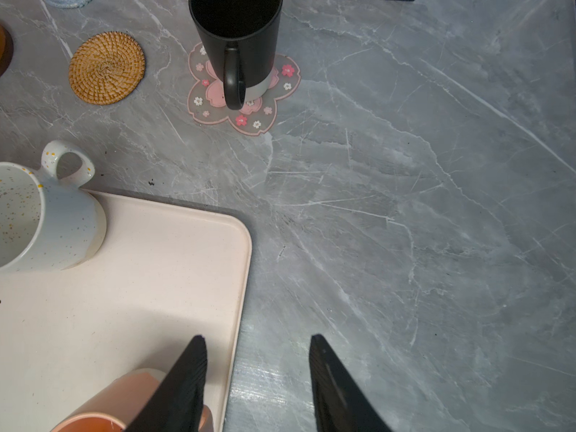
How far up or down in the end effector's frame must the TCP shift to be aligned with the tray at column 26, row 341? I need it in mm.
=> down: 159 millimeters
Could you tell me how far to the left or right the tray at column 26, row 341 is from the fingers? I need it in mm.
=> left: 256 millimeters
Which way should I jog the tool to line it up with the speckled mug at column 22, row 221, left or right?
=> left
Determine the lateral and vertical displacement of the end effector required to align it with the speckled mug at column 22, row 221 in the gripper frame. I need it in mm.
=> left: 255 millimeters; down: 43 millimeters
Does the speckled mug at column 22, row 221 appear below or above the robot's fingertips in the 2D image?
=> above
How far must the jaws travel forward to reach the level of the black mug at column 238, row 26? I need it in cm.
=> roughly 29 centimeters
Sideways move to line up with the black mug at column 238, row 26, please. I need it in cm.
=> left: 2 centimeters
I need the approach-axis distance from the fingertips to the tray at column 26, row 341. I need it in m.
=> roughly 0.12 meters
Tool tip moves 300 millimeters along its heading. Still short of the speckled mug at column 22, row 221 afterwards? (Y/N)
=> N
